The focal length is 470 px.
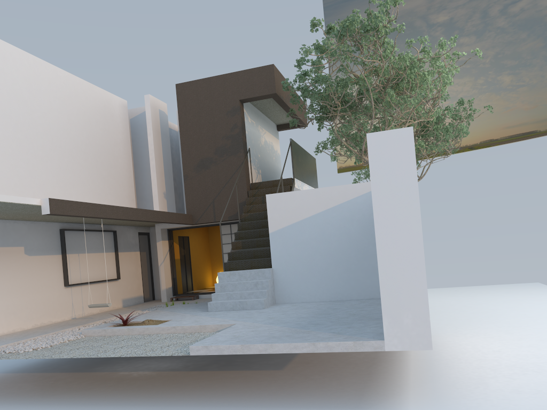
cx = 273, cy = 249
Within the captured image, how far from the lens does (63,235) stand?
412 inches

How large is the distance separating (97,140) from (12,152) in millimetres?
2852

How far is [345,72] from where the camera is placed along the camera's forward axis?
1008 cm

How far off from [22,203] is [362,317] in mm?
5441

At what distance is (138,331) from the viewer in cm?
781

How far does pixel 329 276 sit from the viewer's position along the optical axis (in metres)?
9.30

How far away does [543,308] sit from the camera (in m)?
10.7

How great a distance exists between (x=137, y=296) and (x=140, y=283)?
403mm

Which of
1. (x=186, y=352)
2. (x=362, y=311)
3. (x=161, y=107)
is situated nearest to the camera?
(x=186, y=352)

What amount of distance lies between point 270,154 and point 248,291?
6.27 meters

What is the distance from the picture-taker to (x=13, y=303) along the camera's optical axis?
29.9 feet

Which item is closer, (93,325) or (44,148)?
(93,325)

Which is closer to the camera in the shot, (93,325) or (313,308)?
(313,308)

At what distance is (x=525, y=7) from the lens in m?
19.0

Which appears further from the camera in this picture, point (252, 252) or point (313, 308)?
point (252, 252)

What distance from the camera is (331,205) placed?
927cm

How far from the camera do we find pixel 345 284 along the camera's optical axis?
9211 mm

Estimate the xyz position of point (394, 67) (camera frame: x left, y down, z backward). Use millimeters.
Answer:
(-2469, -3717, -9625)

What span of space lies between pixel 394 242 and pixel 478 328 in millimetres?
5189

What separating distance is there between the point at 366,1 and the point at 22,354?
73.8 ft

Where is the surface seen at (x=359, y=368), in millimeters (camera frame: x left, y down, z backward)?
(-1264, 1746, -6910)

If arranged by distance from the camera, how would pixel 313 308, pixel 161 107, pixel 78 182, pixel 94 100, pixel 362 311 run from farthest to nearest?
pixel 161 107 > pixel 94 100 > pixel 78 182 > pixel 313 308 > pixel 362 311

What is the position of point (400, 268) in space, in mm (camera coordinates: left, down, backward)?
(-1351, 205, -5020)
